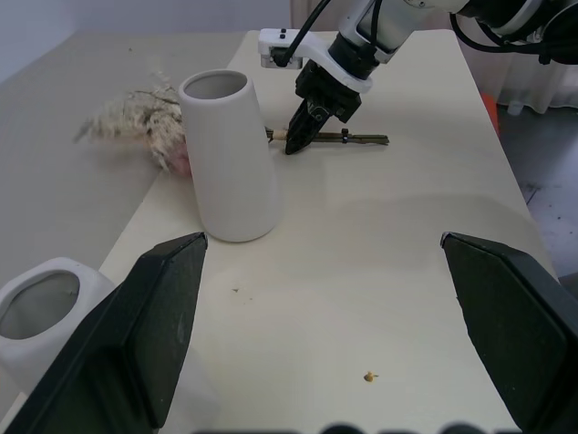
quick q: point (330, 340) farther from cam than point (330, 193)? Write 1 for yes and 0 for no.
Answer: 0
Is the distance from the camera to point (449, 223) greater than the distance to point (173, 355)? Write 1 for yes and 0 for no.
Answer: 1
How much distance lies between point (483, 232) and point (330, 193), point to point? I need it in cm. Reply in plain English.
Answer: 14.8 cm or so.
